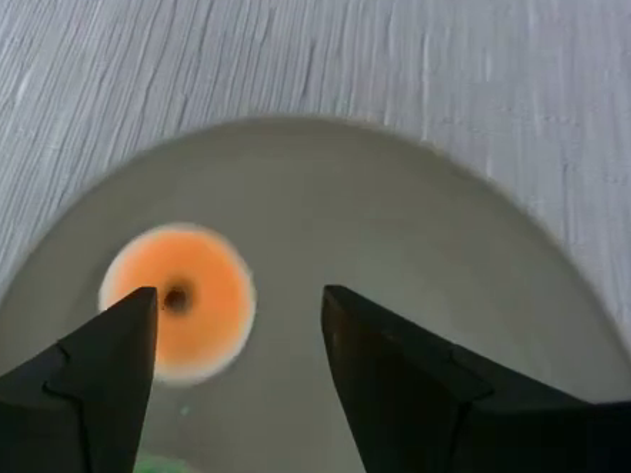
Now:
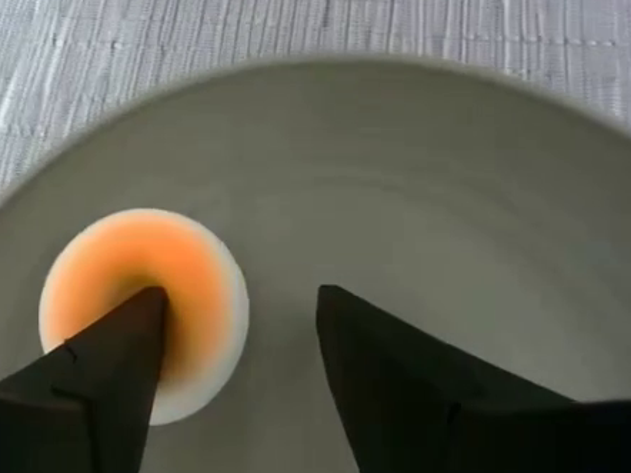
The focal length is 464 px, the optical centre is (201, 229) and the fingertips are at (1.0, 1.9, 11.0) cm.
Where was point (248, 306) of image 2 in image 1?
[256, 300]
